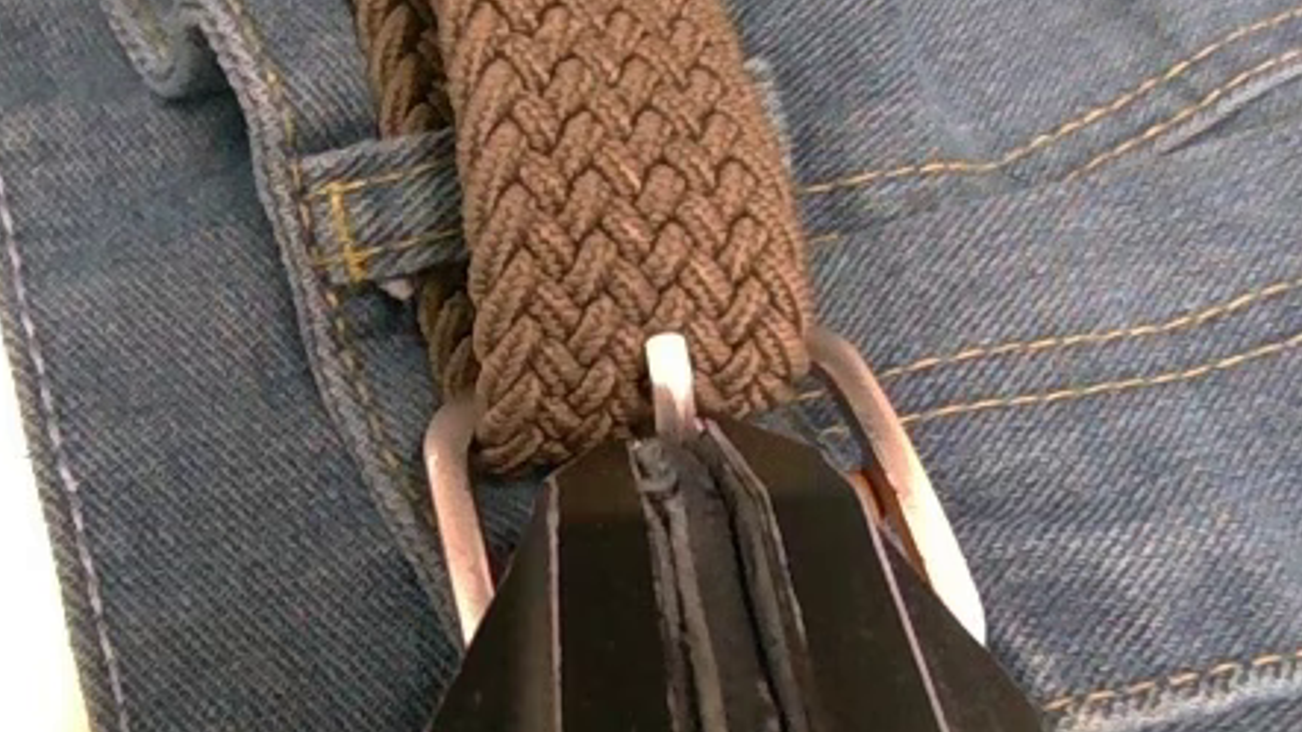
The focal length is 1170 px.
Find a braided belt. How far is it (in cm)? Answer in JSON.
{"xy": [577, 124], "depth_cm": 9.7}
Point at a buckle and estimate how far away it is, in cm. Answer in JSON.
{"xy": [665, 465], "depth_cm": 8.9}
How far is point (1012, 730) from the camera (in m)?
0.061
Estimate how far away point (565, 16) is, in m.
0.099
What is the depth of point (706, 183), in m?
0.099
